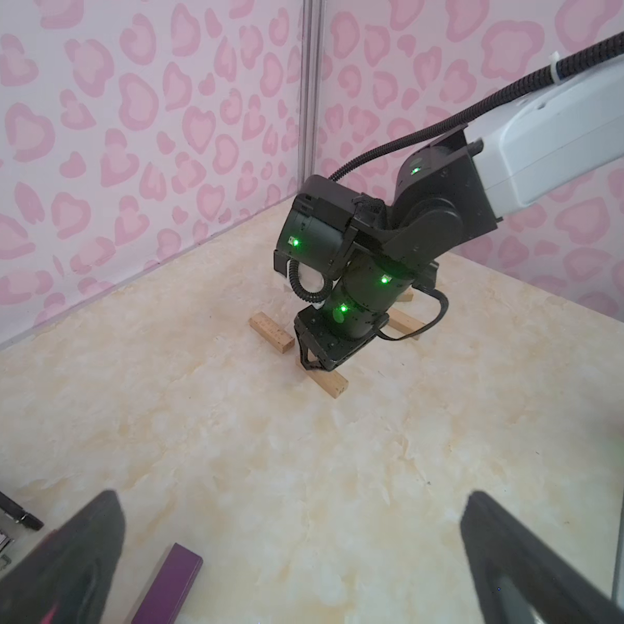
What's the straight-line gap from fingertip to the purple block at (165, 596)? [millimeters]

286 mm

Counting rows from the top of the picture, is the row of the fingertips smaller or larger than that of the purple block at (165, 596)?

Smaller

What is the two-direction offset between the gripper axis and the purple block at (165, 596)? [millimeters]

Left by 106 mm, then down by 247 mm

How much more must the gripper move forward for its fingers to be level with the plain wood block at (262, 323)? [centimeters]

40.2 cm

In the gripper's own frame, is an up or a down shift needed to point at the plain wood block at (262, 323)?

Down

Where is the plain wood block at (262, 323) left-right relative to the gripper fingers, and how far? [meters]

Left by 0.044 m

